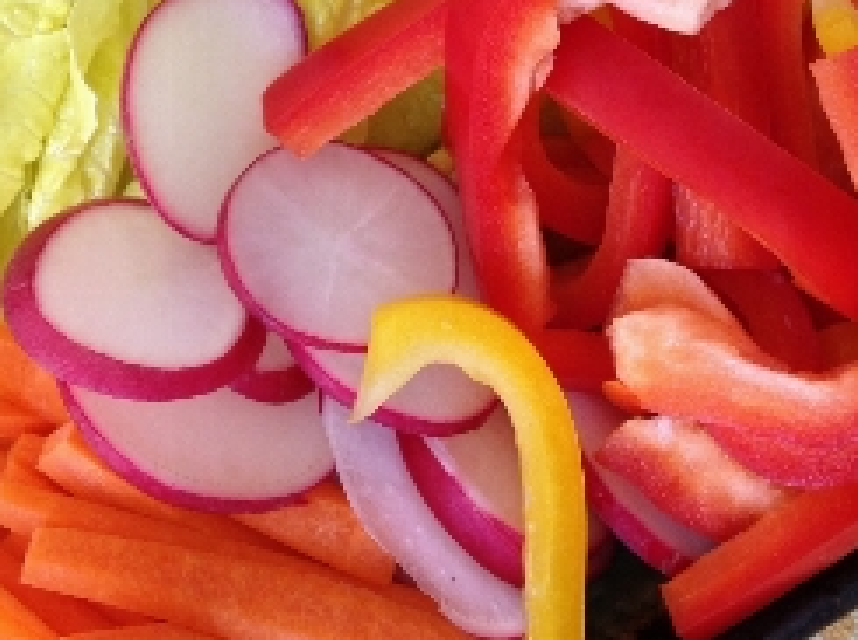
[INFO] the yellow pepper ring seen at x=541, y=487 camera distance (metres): 0.301
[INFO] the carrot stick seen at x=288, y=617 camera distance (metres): 0.309
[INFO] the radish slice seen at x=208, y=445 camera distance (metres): 0.321
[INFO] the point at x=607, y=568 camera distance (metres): 0.327
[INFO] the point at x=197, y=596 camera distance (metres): 0.309
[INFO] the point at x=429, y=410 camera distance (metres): 0.313
